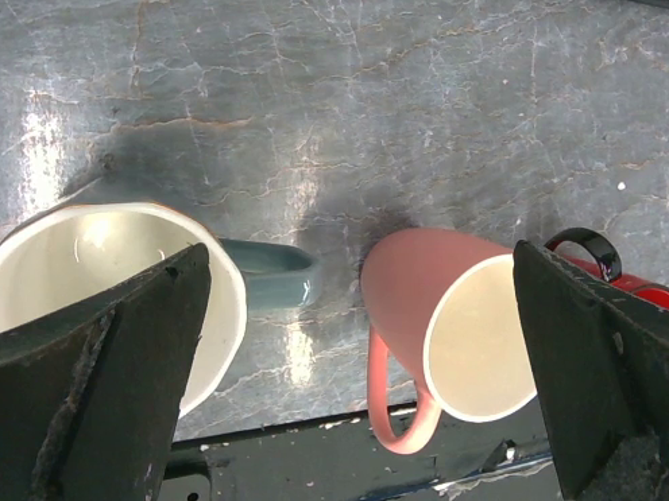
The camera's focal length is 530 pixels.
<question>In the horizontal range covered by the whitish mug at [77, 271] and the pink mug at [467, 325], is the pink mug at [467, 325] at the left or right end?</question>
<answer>right</answer>
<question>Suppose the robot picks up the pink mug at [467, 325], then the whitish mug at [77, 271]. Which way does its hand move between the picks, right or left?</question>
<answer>left</answer>
